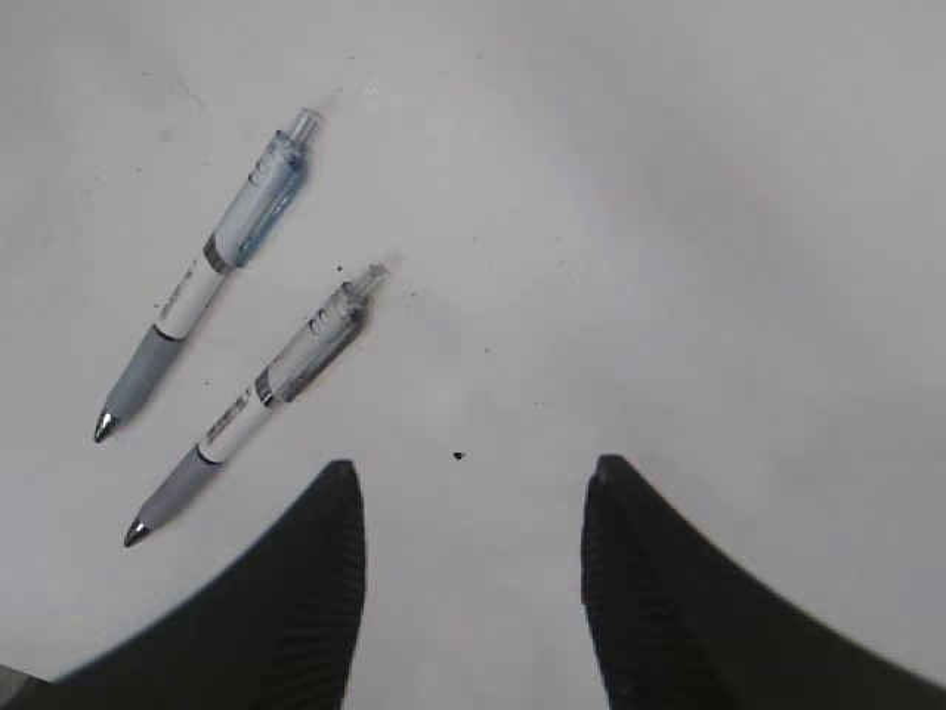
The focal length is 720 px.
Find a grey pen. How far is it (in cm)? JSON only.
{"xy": [277, 176], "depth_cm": 25.0}
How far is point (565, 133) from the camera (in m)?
0.229
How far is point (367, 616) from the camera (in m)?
0.269
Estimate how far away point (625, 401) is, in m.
0.236
